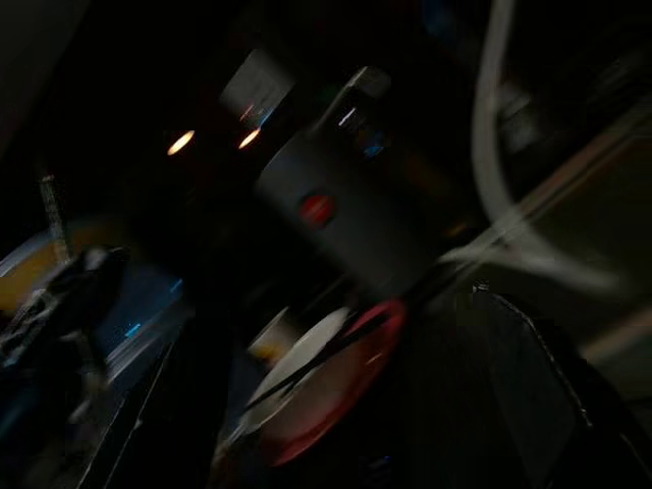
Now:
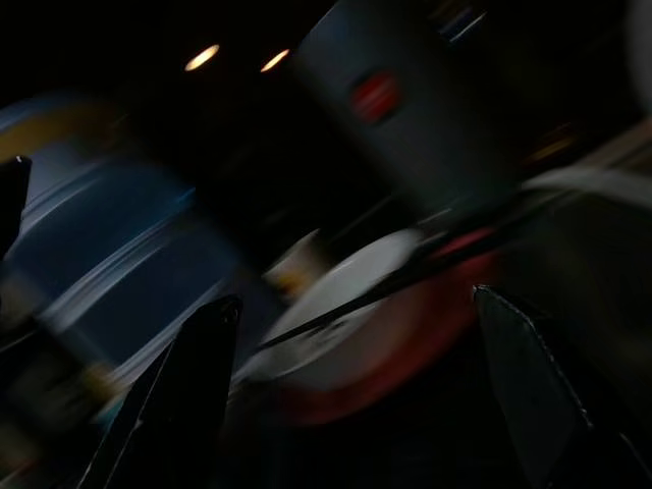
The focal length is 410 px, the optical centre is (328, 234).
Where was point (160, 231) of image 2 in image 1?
[158, 322]
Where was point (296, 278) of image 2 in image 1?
[274, 349]
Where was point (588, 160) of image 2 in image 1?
[480, 238]
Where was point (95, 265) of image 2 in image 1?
[105, 357]
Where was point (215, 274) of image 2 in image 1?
hidden
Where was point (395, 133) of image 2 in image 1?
[335, 233]
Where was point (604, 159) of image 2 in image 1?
[491, 237]
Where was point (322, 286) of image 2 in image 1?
[291, 356]
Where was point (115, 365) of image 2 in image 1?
hidden
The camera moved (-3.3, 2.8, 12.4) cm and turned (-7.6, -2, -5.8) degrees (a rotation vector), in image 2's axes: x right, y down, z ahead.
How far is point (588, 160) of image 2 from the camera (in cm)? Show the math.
Same point in image 1: (480, 238)
Lens distortion: small
Corrected for the turn = (480, 238) rotated by (7.6, 2, 5.8) degrees = (499, 200)
Shift in x = 499 - 588 = -89 px
Pixels from centre = 499 - 328 = 171 px
Depth = (focal length * move right - pixels from centre * move ahead) / shift = (410 * (-3.3) - 171 * 12.4) / (-89) = (-1353 - 2120.4) / (-89) = -3473.4 / (-89) = 39.0 cm
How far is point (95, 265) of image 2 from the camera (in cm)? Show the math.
Same point in image 1: (105, 357)
Lens distortion: small
Corrected for the turn = (105, 357) rotated by (7.6, 2, 5.8) degrees = (121, 277)
Shift in x = 121 - 95 = 26 px
Pixels from centre = 121 - 328 = -207 px
Depth = (focal length * move right - pixels from centre * move ahead) / shift = (410 * (-3.3) - (-207) * 12.4) / 26 = (-1353 - (-2566.8)) / 26 = 1213.8 / 26 = 46.7 cm
